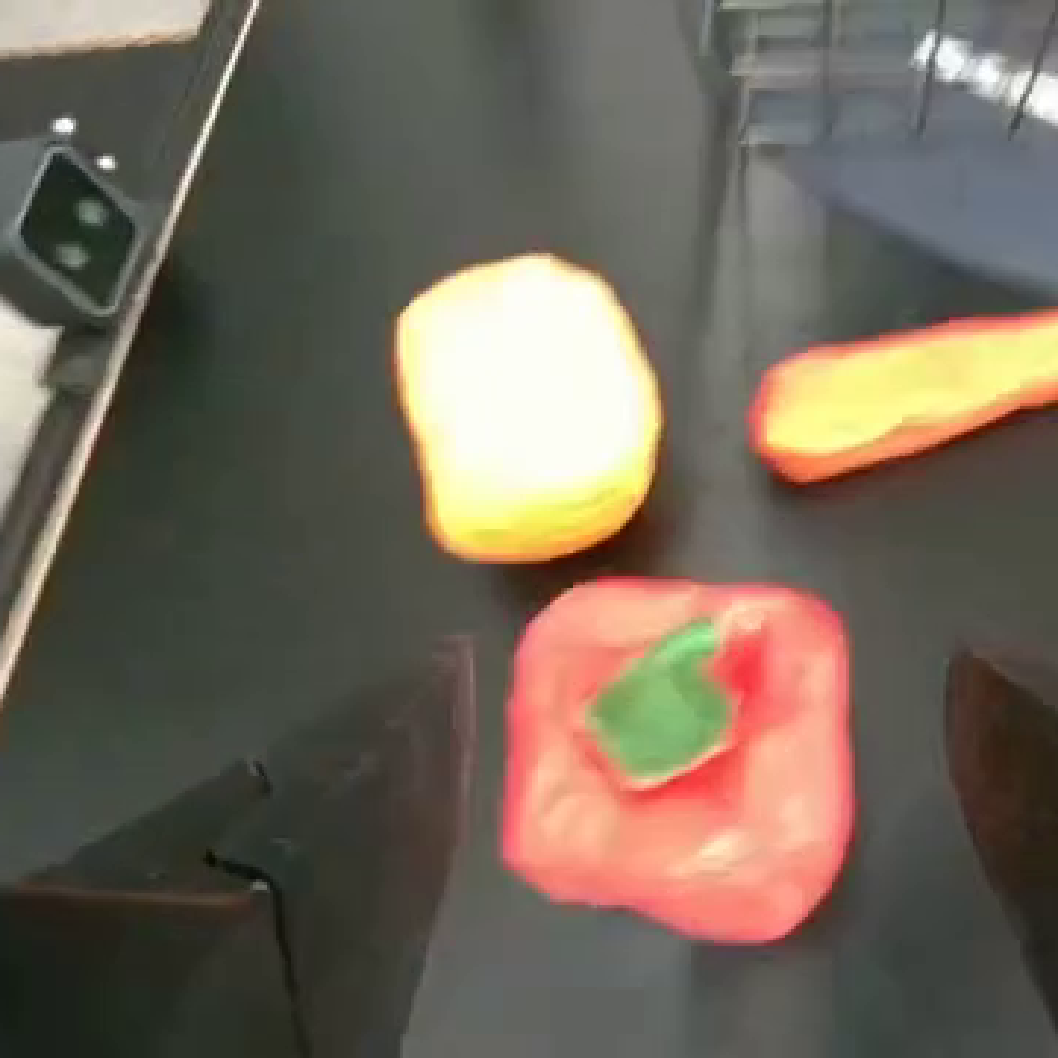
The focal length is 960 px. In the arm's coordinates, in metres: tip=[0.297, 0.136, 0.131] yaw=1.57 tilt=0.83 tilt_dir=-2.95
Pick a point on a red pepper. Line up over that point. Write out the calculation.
Red pepper: pixel (680, 768)
Where the gripper would land: (772, 790)
Offset right in the picture: about -0.016 m
Offset up in the picture: about 0.004 m
Picture right, in the arm's axes = (cos(yaw), sin(yaw)) = (cos(1.57), sin(1.57)) = (0.001, 1.000)
Picture up, in the arm's axes = (-sin(yaw), cos(yaw)) = (-1.000, 0.001)
Move = offset right * picture right + offset up * picture up = -0.016 * (0.001, 1.000) + 0.004 * (-1.000, 0.001) = (-0.004, -0.016) m
Goal = tip + move = (0.297, 0.136) + (-0.004, -0.016) = (0.293, 0.120) m
Length of the move = sqrt((-0.004)^2 + (-0.016)^2) = 0.016 m
Lined up already (within 0.02 m)? 0.016 < 0.02, so yes
